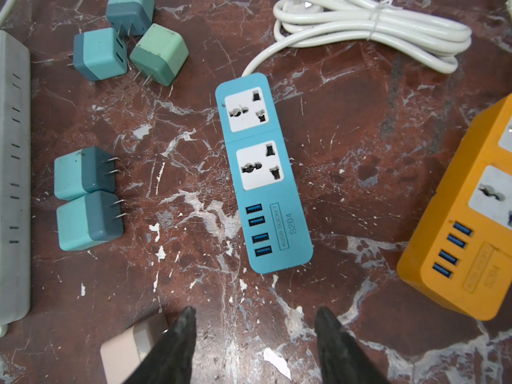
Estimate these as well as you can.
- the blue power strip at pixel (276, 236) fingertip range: 3.0 inches
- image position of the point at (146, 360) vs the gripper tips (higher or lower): lower
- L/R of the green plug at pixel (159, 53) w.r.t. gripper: left
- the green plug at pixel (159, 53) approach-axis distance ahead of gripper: 7.5 inches
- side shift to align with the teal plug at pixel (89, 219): 5.8 inches to the left
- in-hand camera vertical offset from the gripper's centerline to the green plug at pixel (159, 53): 4.3 inches up
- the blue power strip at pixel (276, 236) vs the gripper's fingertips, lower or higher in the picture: higher
